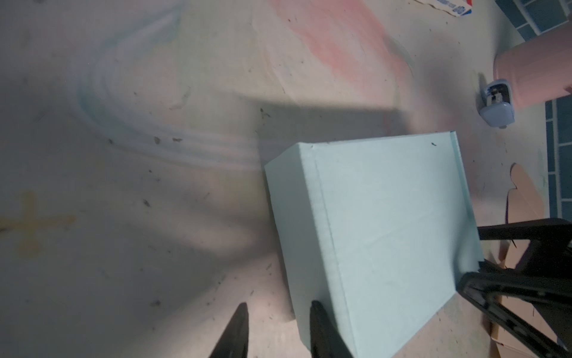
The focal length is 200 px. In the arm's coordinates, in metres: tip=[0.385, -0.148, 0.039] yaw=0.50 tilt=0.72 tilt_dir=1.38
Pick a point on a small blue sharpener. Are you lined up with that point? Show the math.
Small blue sharpener: at (497, 113)
Going straight down, the gripper lands at: (251, 289)
Offset right in the picture ~ 0.354 m
Offset up in the picture ~ 0.170 m
Picture right, in the arm's axes = (cos(yaw), sin(yaw)) = (cos(0.50), sin(0.50)) = (0.878, 0.479)
Picture up, in the arm's axes = (-sin(yaw), cos(yaw)) = (-0.479, 0.878)
Move = offset right * picture right + offset up * picture up = 0.354 * (0.878, 0.479) + 0.170 * (-0.479, 0.878) = (0.229, 0.319) m
New position = tip + move = (0.385, -0.148) + (0.229, 0.319) = (0.614, 0.171) m
Distance to move = sqrt(0.229**2 + 0.319**2) = 0.393 m
Lined up (within 0.02 m)? 0.393 >= 0.02, so no
